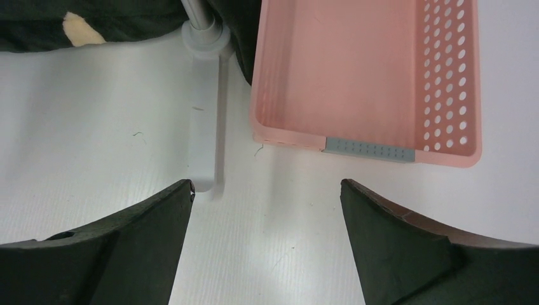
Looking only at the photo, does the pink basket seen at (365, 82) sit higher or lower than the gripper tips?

Higher

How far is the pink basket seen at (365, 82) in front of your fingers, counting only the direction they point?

19.3 cm

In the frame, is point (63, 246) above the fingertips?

No

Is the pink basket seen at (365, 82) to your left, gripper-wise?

No

